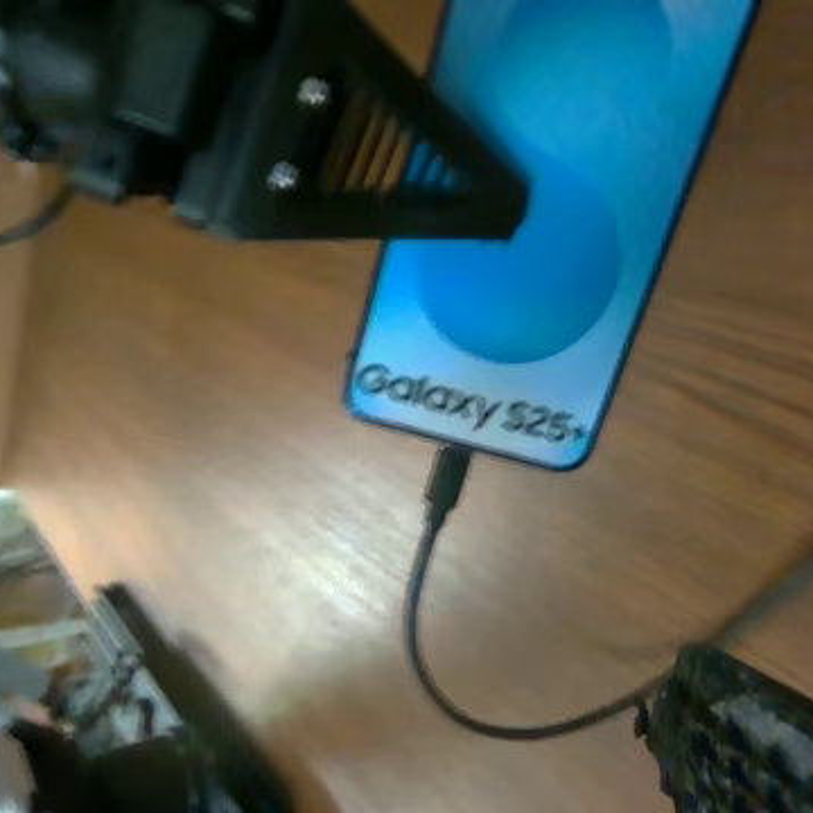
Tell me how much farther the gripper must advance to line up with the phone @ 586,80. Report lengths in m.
About 0.140 m.

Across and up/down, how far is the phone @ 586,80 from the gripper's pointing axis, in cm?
It's 6.9 cm right and 6.9 cm up in the gripper's frame.

